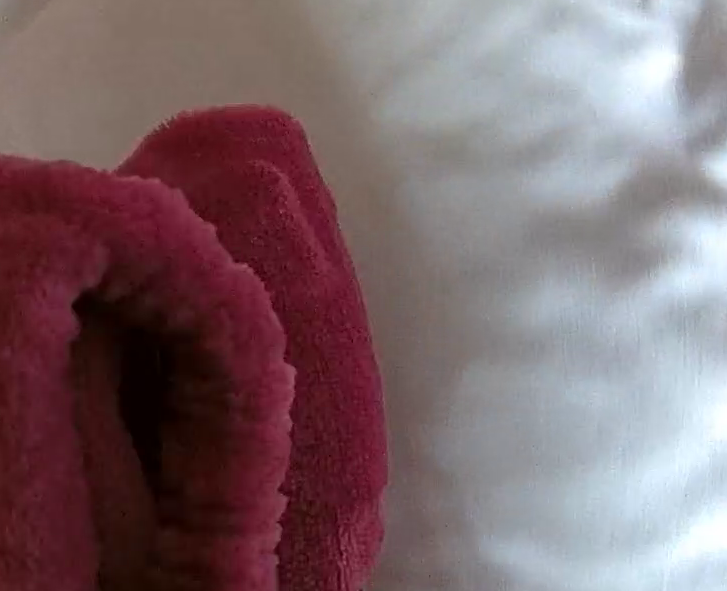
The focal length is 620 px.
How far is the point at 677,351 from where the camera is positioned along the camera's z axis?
0.707 ft

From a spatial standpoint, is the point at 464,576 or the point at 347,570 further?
the point at 464,576

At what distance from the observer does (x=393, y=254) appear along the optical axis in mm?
274

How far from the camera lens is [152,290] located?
0.081 metres

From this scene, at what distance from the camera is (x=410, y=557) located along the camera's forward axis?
0.707 ft

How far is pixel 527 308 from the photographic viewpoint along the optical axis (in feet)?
0.805

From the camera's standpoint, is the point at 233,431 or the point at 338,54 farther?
the point at 338,54

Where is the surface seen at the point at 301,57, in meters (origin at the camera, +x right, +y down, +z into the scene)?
(-0.025, -0.123, 0.308)

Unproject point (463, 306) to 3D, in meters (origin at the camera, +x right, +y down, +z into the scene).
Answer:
(0.041, 0.003, 0.255)

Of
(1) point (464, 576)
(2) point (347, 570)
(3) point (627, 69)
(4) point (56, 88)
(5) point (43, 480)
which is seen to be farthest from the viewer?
(4) point (56, 88)

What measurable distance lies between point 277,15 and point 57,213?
0.286 meters

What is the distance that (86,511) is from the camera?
7.2 cm

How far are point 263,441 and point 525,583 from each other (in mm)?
155

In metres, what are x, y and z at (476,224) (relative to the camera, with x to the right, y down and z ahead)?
(0.049, -0.031, 0.266)

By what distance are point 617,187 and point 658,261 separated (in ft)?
0.118

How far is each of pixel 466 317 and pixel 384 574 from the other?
105mm

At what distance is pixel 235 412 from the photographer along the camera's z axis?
0.278 feet

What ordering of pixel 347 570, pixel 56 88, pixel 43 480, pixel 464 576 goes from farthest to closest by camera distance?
pixel 56 88 → pixel 464 576 → pixel 347 570 → pixel 43 480

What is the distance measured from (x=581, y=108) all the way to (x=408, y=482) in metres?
0.179

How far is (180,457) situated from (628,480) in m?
0.176

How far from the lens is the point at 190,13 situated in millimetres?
351

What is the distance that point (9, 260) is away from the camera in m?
0.070
